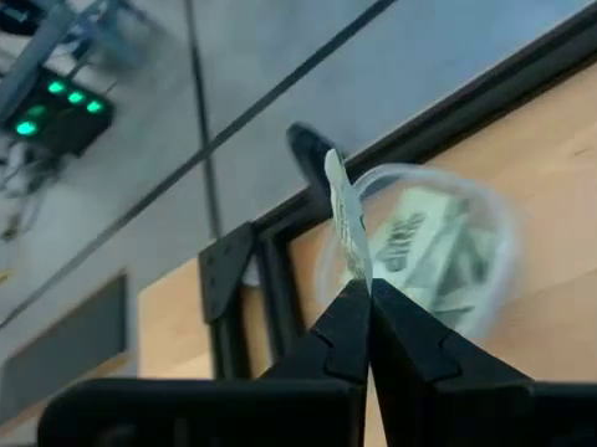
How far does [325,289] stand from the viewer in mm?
273

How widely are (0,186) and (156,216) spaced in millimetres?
2699

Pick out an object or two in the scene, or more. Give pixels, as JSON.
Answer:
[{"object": "clear plastic cup", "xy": [464, 248]}]

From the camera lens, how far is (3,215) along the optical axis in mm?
3451

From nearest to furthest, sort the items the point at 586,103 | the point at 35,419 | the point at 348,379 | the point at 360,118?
1. the point at 348,379
2. the point at 586,103
3. the point at 360,118
4. the point at 35,419

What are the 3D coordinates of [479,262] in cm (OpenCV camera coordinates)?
(8.4, 1.8, 18.2)

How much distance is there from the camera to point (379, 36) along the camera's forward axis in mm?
1440

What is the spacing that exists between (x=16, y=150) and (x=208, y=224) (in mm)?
2631

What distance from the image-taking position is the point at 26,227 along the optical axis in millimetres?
3073

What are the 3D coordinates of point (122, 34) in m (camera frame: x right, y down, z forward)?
(-1.220, -1.317, 2.853)

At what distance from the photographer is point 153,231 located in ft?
6.47

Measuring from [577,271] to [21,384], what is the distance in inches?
112.40

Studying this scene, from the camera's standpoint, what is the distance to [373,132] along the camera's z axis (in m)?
1.32

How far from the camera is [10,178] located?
3.47m

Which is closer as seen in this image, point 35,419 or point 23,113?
point 35,419

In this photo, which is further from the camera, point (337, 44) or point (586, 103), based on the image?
point (337, 44)

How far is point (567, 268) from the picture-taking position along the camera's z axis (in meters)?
0.19

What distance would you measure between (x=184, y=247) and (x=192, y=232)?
0.07 m
